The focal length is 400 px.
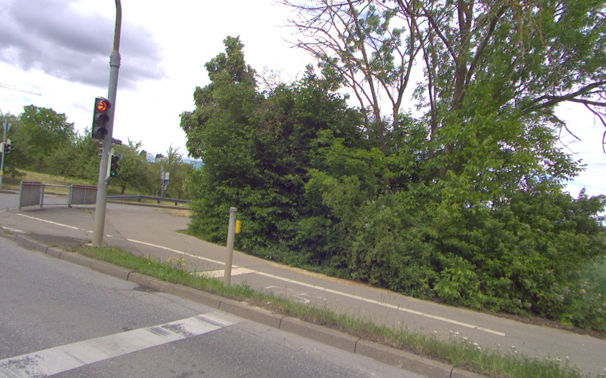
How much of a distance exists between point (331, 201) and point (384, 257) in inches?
73.9

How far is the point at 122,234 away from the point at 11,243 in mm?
4064

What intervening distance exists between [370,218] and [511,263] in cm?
325

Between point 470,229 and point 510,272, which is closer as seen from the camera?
point 510,272

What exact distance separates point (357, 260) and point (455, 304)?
2.38m

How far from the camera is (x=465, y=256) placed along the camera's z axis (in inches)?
382

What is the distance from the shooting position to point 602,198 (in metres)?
8.62

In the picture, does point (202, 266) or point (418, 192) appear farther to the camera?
point (418, 192)

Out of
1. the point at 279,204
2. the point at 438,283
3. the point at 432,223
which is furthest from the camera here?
the point at 279,204

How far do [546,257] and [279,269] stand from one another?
6.18 meters

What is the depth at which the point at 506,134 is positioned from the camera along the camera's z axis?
993 cm

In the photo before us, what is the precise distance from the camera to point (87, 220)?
15.0 m

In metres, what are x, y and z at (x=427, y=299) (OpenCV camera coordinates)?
(2.87, 2.45, 9.20)

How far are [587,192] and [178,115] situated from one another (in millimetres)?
21464

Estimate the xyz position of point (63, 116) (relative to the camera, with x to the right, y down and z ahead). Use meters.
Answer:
(-35.35, -10.19, 59.91)

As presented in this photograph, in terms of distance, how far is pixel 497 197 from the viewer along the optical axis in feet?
31.1

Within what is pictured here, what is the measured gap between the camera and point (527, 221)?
950cm

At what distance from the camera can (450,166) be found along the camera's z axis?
1163 cm

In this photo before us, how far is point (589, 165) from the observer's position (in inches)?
400

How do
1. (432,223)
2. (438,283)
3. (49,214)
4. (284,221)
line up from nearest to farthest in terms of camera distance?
(438,283) → (432,223) → (284,221) → (49,214)

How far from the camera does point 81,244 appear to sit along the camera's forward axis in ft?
28.3

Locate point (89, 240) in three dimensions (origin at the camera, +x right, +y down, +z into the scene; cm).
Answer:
(-505, 117, 946)

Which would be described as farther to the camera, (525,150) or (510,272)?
(525,150)
